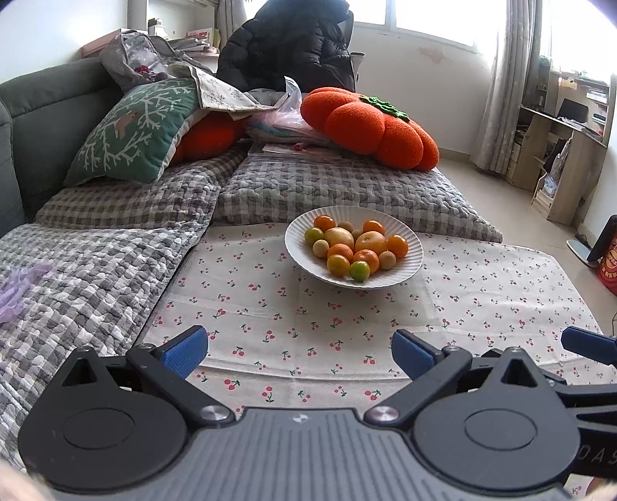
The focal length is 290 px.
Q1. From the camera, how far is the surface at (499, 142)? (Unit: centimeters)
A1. 180.0 centimeters.

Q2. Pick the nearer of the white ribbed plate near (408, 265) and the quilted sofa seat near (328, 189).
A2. The white ribbed plate.

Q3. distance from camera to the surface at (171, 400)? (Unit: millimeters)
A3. 65 millimeters.

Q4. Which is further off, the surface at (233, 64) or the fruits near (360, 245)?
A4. The surface at (233, 64).

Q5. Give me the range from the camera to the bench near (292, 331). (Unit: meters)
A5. 0.347 meters.

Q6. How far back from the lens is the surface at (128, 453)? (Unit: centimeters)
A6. 4.1 centimeters.

